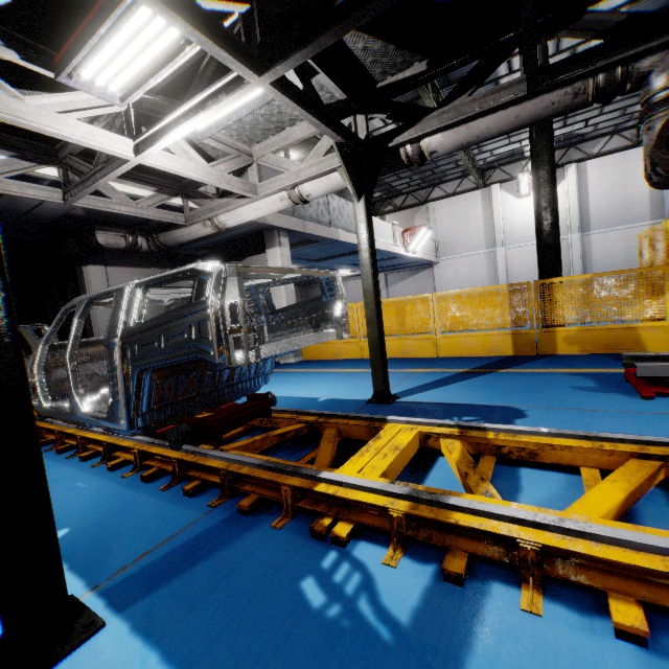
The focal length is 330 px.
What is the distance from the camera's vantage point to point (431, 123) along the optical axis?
13.4 feet

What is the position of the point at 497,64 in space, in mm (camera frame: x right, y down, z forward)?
(1767, -2938, 3637)

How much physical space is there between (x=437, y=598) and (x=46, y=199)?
6.45 metres

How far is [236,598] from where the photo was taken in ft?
5.49

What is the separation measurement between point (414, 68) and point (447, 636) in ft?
17.2

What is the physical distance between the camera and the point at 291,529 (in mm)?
2160

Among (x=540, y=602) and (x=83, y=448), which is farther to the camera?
(x=83, y=448)

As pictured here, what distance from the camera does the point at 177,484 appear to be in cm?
296

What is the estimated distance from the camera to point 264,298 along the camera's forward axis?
13.7ft

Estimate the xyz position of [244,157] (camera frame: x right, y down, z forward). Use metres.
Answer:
(-1.47, -2.87, 5.42)

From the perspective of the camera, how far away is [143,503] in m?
2.70

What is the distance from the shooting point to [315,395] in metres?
5.55

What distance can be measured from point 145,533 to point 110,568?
305 mm

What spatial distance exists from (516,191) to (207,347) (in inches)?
926

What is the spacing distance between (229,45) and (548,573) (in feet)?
13.0

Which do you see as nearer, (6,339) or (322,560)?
(6,339)

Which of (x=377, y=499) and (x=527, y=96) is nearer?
(x=377, y=499)

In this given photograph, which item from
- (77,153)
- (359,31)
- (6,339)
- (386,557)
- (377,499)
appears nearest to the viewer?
(6,339)

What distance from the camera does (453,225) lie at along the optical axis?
74.2 feet

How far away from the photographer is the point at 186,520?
2398 millimetres

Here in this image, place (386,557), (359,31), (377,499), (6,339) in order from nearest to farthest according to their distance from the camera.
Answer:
1. (6,339)
2. (386,557)
3. (377,499)
4. (359,31)

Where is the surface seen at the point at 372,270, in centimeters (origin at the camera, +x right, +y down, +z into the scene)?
(52, -88, 457)

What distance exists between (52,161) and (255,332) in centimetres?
500
